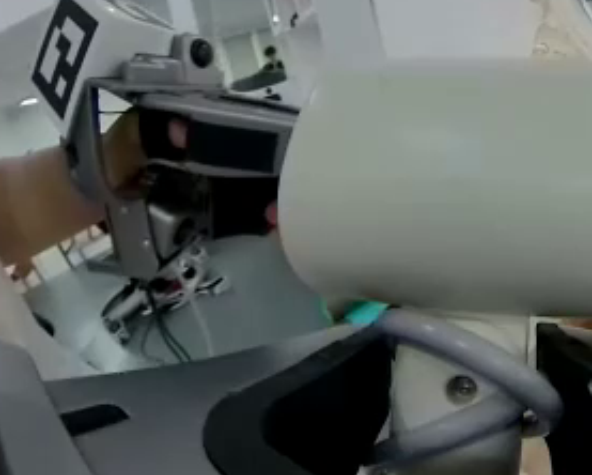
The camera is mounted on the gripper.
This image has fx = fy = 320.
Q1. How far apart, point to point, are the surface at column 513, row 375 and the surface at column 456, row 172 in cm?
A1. Best guess: 5.2 centimeters.

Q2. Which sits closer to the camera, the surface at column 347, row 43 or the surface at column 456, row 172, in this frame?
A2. It looks like the surface at column 456, row 172 is nearer.

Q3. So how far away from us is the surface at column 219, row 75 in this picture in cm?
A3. The depth is 22.0 centimeters.

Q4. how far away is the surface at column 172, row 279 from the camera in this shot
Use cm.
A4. That's 222.6 centimeters.

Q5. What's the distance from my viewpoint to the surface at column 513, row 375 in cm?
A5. Approximately 6.5 centimeters.

